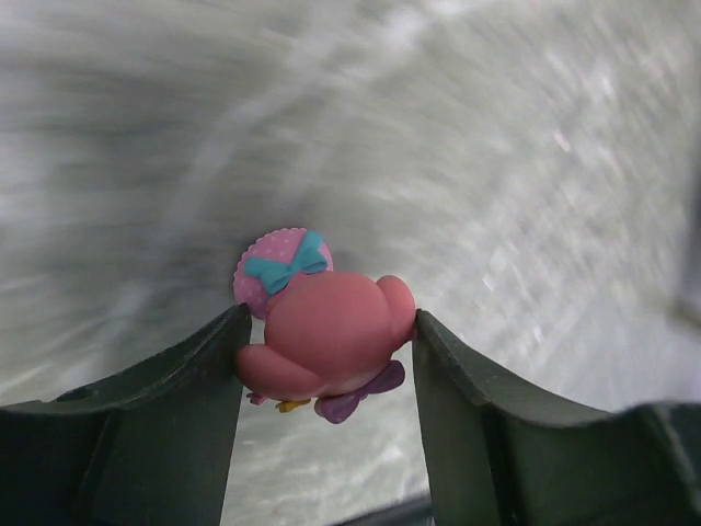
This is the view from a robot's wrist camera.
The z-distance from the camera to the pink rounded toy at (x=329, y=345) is 0.12 metres.
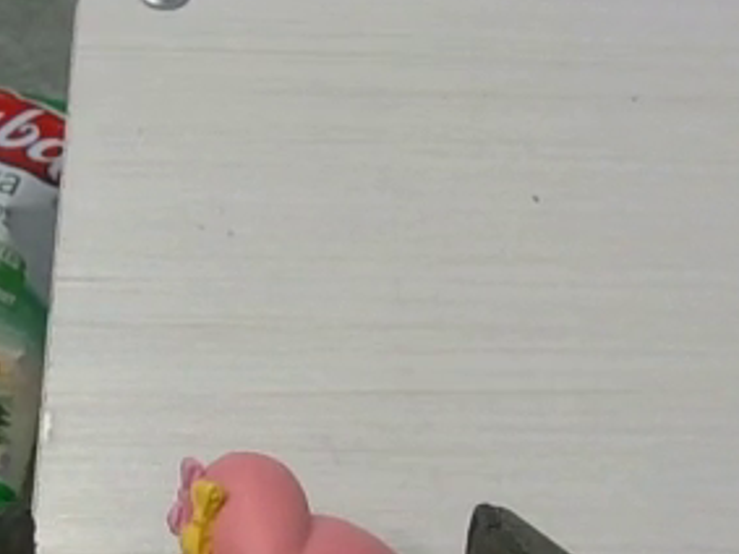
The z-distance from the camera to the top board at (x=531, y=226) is 0.22 metres.
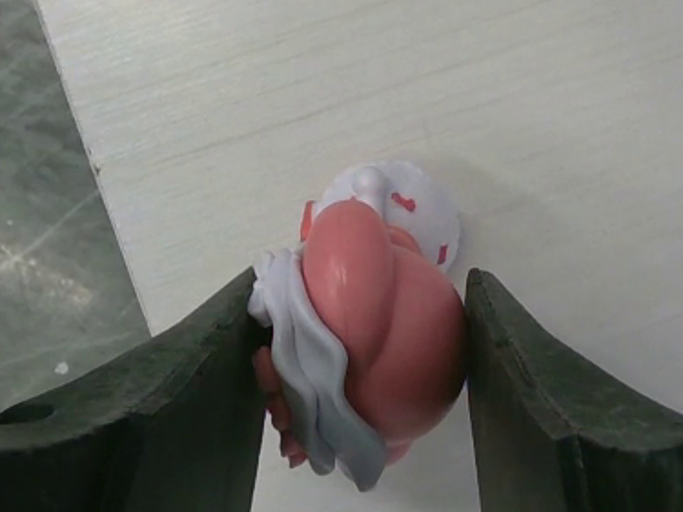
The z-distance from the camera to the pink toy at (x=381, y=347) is 0.12 metres.
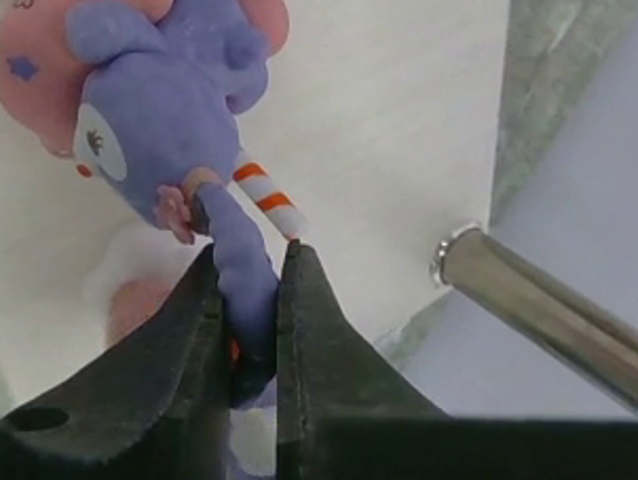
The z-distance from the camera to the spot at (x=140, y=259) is 0.23 metres.
